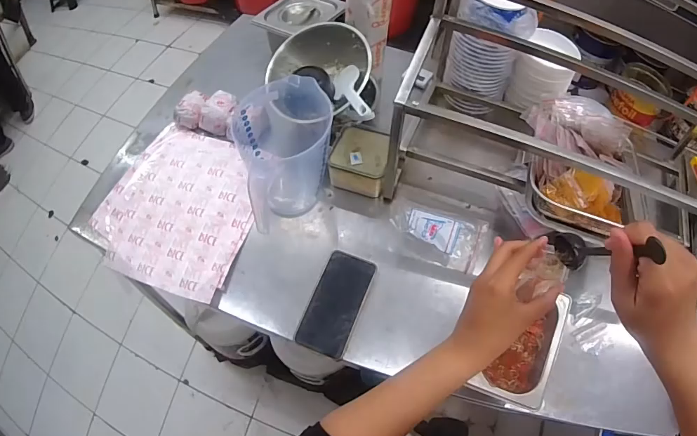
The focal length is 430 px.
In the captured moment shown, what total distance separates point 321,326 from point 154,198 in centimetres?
39.9

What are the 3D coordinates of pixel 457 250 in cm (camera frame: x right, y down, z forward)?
(17.3, 5.1, 66.9)

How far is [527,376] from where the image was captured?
52.3 centimetres

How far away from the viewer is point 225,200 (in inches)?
29.00

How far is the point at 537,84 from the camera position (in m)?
0.732

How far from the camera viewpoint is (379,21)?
0.749m

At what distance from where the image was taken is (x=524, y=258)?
0.406 m

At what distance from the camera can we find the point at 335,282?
0.637 m

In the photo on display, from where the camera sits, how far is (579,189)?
601 millimetres

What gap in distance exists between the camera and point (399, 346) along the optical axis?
0.607 m

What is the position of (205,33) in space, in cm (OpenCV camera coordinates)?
(-91.7, -106.3, 231.9)

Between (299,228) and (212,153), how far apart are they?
24.7cm

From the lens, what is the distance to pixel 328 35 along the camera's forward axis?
0.768 metres

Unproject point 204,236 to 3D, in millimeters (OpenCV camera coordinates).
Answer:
(-247, 30, 702)
